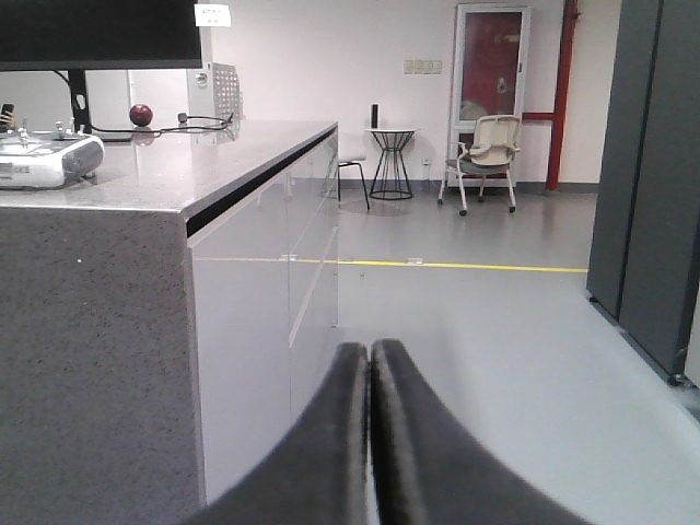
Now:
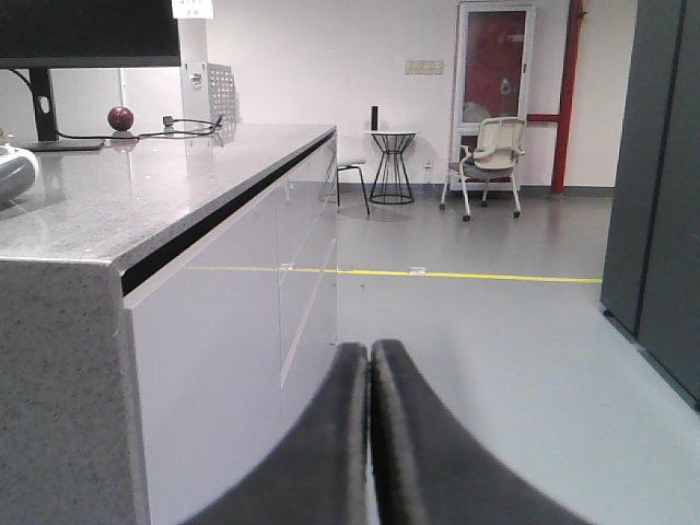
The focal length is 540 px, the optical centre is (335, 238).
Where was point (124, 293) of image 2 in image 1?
[187, 235]
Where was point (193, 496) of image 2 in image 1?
[227, 405]
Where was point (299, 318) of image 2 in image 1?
[305, 292]
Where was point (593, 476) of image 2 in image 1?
[570, 438]
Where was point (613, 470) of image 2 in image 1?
[588, 434]
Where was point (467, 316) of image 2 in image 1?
[461, 302]
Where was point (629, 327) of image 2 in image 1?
[611, 311]
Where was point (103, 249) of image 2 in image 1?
[171, 204]
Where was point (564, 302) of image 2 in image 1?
[553, 289]
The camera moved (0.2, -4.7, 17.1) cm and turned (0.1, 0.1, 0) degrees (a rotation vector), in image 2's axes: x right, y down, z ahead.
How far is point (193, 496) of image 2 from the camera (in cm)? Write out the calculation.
Same point in image 1: (227, 405)
Lens distortion: small
With the camera's turn undone = (227, 405) rotated by (-0.1, -0.1, 0) degrees = (226, 406)
Parallax in y = 406 - 496 = -90 px
Pixels from centre = 406 - 238 = 168 px
Depth = (focal length * move down - pixels from centre * move ahead) / parallax = (540 * (-4.7) - 168 * 17.1) / (-90) = (-2538 - 2872.8) / (-90) = -5410.8 / (-90) = 60.1 cm
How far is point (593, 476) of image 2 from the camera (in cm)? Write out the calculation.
Same point in image 1: (570, 438)
Lens distortion: small
With the camera's turn undone = (570, 438) rotated by (-0.1, -0.1, 0) degrees = (569, 439)
Parallax in y = 439 - 476 = -37 px
Pixels from centre = 439 - 238 = 201 px
Depth = (focal length * move down - pixels from centre * move ahead) / parallax = (540 * (-4.7) - 201 * 17.1) / (-37) = (-2538 - 3437.1) / (-37) = -5975.1 / (-37) = 161.5 cm
